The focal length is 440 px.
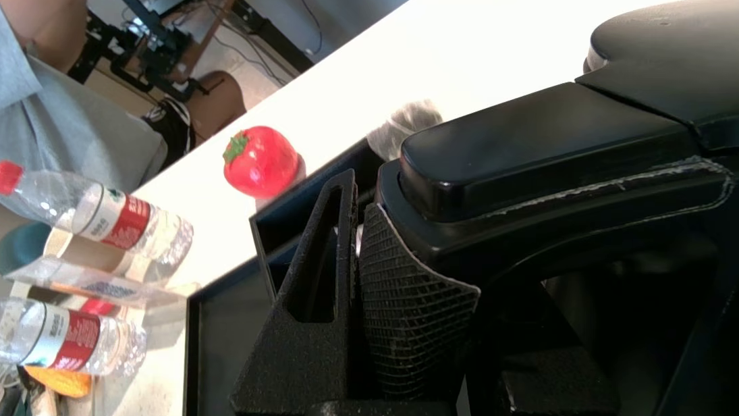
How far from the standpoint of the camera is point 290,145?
46.8 centimetres

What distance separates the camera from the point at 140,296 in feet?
1.595

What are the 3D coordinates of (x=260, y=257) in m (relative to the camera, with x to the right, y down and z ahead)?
(-0.082, 0.037, 0.327)

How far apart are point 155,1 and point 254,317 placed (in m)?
1.211

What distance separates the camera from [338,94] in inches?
18.96

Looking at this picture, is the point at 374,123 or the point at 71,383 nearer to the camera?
the point at 374,123

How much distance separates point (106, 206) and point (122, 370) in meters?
0.197

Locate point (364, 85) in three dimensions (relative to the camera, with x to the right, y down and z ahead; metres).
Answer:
(-0.006, -0.130, 0.463)

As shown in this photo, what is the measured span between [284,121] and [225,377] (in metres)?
0.290

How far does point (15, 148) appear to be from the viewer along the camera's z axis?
0.810 meters

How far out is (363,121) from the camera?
0.445m

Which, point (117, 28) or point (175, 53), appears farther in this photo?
point (117, 28)

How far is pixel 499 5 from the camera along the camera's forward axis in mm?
393

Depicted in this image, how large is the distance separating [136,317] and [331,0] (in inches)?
60.83

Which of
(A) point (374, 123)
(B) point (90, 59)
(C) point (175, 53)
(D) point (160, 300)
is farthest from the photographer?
(B) point (90, 59)

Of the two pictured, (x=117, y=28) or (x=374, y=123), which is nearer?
(x=374, y=123)

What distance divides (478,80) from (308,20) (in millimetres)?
1542

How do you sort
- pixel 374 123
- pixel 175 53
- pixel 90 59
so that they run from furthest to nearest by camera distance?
pixel 90 59, pixel 175 53, pixel 374 123

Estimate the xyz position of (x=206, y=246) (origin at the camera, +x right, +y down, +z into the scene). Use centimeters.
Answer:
(-20.1, 4.8, 53.2)

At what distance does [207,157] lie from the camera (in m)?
0.605

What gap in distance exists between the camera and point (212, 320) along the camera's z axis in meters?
0.462

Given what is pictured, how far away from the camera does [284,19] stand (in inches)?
65.25

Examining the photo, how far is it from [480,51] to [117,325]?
49.4 centimetres
